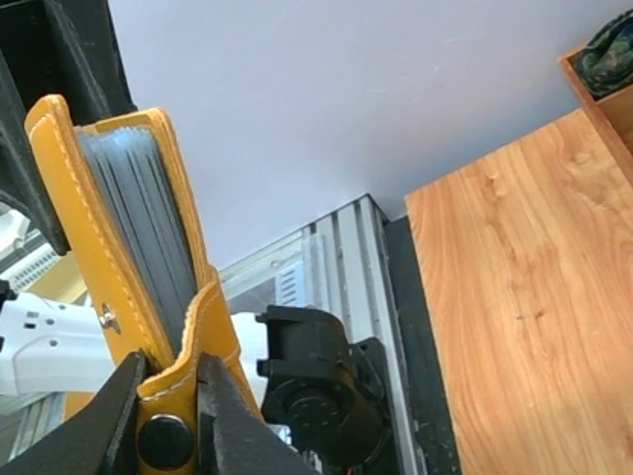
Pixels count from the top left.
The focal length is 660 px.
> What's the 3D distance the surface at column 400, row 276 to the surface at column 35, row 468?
62.3cm.
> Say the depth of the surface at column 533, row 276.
58.5cm.
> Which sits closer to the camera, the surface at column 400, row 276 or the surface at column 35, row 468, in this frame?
The surface at column 35, row 468.
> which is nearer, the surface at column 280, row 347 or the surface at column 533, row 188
The surface at column 280, row 347.
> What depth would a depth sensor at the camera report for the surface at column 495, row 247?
62.9cm.
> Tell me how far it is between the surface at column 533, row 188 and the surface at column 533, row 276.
10.4cm.
